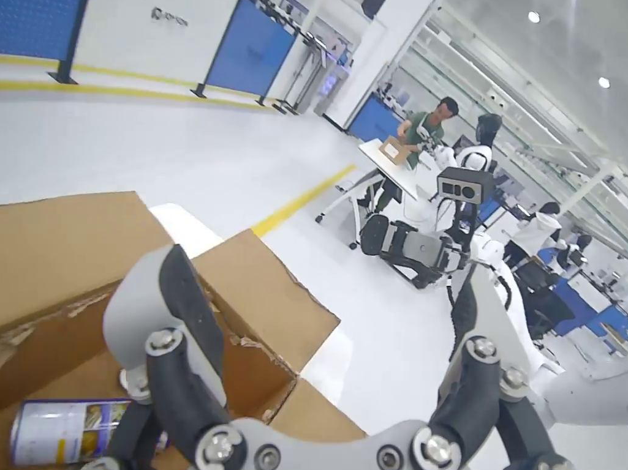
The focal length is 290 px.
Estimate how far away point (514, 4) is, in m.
4.548
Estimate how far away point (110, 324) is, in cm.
7.6
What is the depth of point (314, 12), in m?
4.788
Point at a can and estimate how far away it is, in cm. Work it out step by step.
Location: (65, 432)
Endpoints: (69, 399), (71, 464)
Span in pixels = √((71 − 69)² + (464 − 399)²) = 65 px
Real span ≈ 6.4 cm
Distance = focal length × real span / span in pixels = 290 × 6.4 / 65 = 28.6 cm
